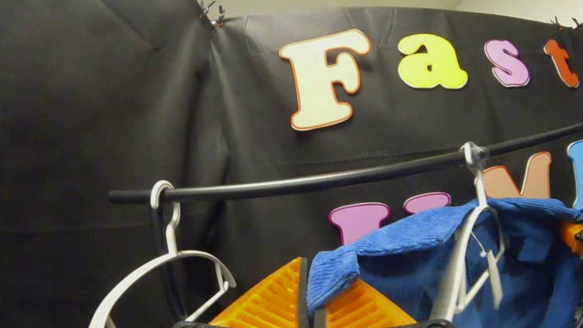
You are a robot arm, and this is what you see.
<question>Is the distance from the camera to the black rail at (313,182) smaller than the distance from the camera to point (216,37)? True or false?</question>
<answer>true</answer>
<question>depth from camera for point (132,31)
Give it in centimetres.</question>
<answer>The depth is 38.7 centimetres.</answer>
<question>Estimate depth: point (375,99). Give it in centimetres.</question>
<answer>It's roughly 68.3 centimetres from the lens.</answer>
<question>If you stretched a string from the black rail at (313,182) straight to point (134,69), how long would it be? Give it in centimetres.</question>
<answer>Close to 38.8 centimetres.</answer>
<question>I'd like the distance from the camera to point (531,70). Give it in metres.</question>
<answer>Around 0.648 metres.</answer>
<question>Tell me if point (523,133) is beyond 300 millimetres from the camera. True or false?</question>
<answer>true</answer>
